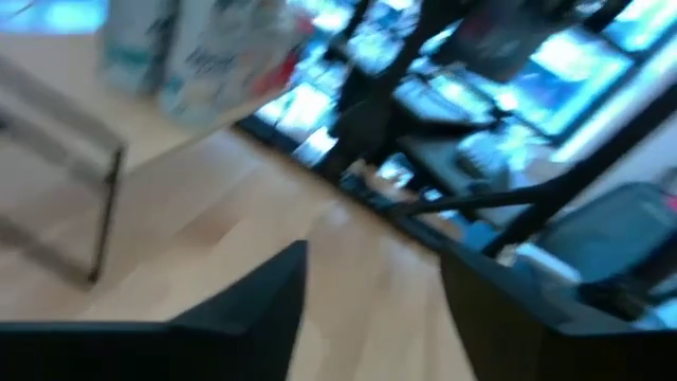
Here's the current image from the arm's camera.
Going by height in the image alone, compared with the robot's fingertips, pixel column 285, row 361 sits lower.
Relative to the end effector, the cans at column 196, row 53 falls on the left.
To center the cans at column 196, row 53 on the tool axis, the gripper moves 14 centimeters left and 7 centimeters up.
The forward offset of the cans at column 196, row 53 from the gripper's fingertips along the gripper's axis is 23 centimeters.
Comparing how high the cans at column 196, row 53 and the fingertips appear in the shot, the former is higher.
